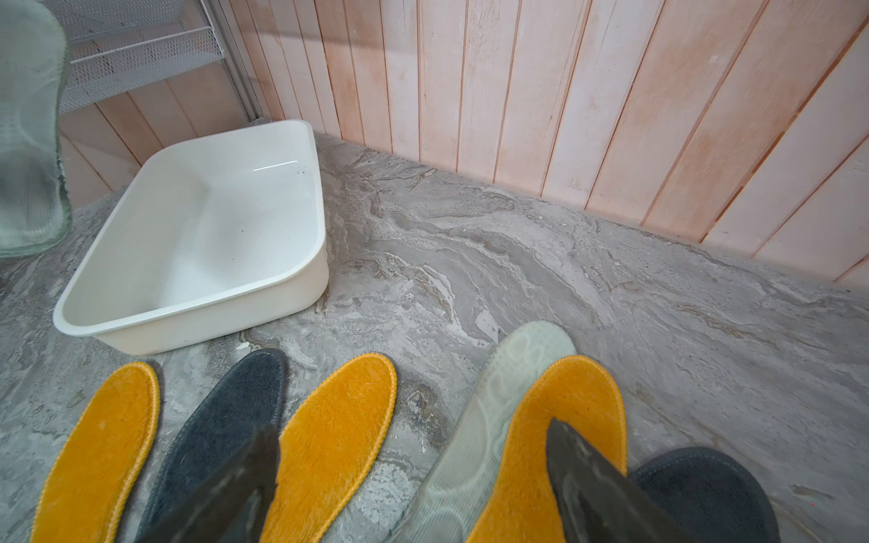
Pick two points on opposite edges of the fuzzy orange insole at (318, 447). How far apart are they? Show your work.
Actual span ~ 7.7 cm
Opposite edges: (284, 430), (368, 472)
Apparent span = sqrt((368 - 284)**2 + (472 - 430)**2) = 94 px
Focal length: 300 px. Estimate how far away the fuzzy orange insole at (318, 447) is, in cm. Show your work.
Depth = focal length * actual span / apparent span = 300 * 7.7 / 94 = 24.6 cm
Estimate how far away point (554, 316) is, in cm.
31.6
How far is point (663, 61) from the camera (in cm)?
32.0
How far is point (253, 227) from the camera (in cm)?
44.0
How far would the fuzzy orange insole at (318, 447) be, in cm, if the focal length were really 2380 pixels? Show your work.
Depth = focal length * actual span / apparent span = 2380 * 7.7 / 94 = 195.0 cm
